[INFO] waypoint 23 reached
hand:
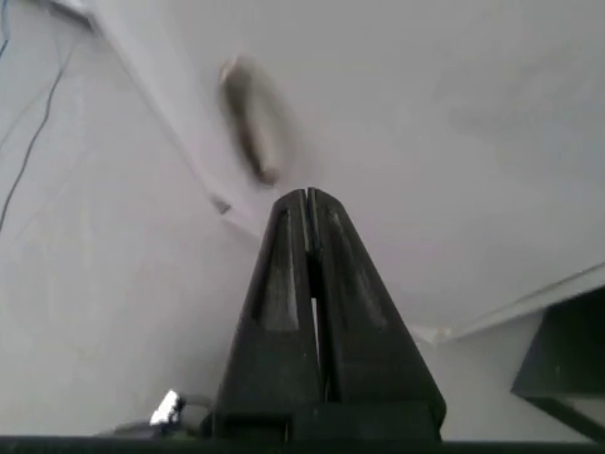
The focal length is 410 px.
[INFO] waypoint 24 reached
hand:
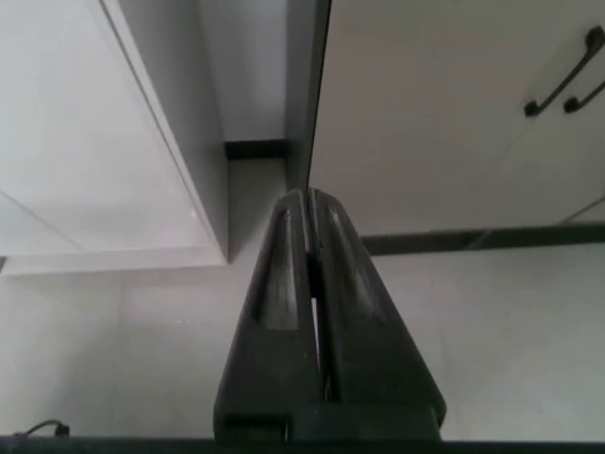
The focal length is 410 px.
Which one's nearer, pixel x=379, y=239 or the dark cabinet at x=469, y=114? The dark cabinet at x=469, y=114
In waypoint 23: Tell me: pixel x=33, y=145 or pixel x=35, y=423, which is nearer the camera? Pixel x=35, y=423
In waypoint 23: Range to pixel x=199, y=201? About 1069 millimeters
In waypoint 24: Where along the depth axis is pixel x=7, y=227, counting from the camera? About 807 millimeters
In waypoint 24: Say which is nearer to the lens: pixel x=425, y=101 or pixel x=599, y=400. Pixel x=425, y=101
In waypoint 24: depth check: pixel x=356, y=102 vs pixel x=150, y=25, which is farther Pixel x=356, y=102
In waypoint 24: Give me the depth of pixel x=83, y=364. About 954 millimeters
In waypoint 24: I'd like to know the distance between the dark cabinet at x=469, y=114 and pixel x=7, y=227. About 879 millimeters
